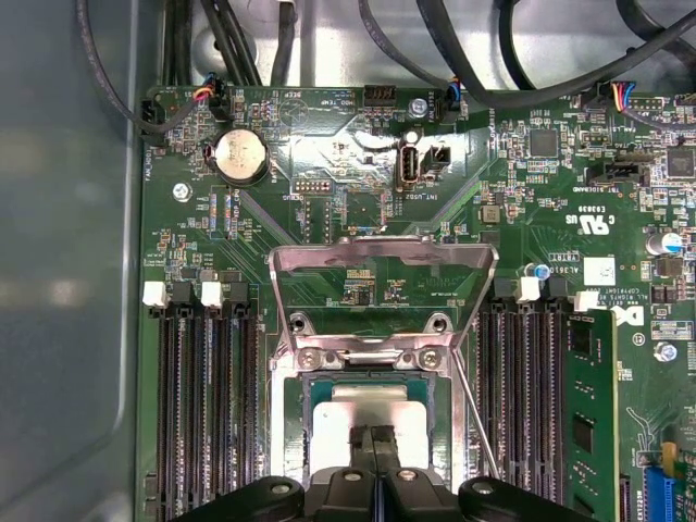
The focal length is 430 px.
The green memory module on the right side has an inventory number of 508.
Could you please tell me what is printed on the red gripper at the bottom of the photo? The gripper is black, not red, and no printing is visible on it.
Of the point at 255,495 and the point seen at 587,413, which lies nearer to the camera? the point at 255,495
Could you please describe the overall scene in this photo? A green circuit board sits inside a grey metal case, with black cables running along the top. A processor socket with its metal frame raised is near the middle, with memory slots on both sides. A black gripper reaches in from the bottom edge, over a silver, flat-topped part in the socket.
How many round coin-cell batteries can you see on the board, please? There is one coin-cell battery.
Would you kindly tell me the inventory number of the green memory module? It is 508.
